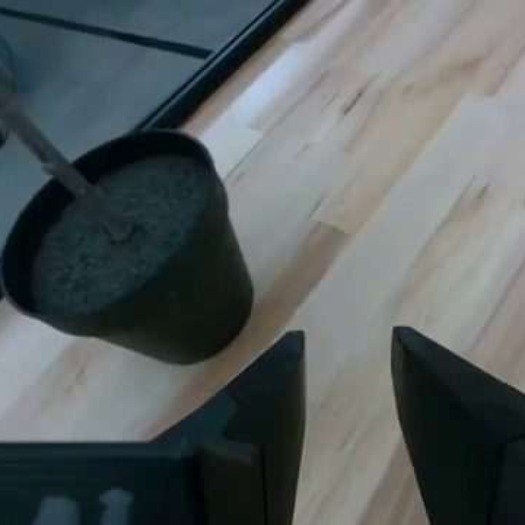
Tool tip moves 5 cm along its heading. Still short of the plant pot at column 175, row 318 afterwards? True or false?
true
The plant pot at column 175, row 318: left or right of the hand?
left
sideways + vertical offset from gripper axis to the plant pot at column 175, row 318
7.4 cm to the left / 4.9 cm down
